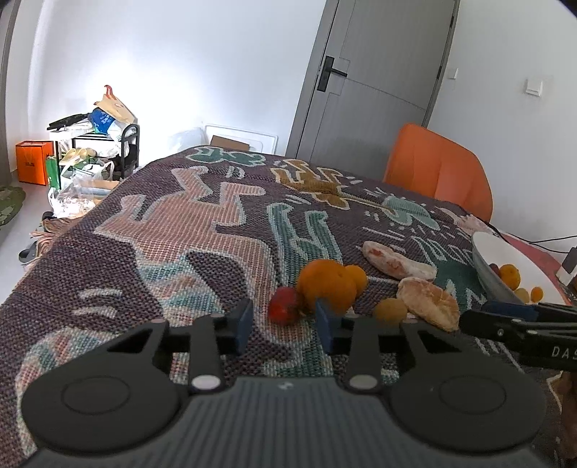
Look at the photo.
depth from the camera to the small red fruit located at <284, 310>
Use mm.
163 millimetres
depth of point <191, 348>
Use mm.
75 millimetres
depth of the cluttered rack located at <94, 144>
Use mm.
1282 millimetres
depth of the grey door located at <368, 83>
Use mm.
1405 millimetres
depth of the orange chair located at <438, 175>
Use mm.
783 millimetres
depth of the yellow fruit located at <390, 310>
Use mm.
180 millimetres
